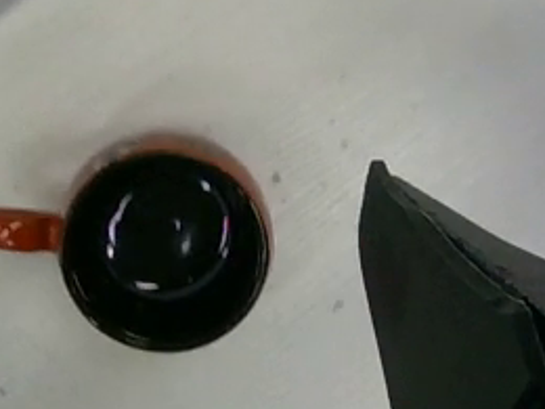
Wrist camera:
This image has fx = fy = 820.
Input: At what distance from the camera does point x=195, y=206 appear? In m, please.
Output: The estimated depth of point x=195, y=206 from the camera is 0.319 metres.
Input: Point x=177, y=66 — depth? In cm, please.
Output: The depth of point x=177, y=66 is 32.7 centimetres.
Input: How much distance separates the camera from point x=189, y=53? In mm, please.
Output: From the lens, point x=189, y=53 is about 327 millimetres away.
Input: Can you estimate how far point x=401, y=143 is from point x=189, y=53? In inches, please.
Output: The actual distance between point x=189, y=53 and point x=401, y=143 is close to 3.7 inches.
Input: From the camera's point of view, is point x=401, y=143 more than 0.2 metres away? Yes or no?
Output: Yes.
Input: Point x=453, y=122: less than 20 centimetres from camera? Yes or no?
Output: No.
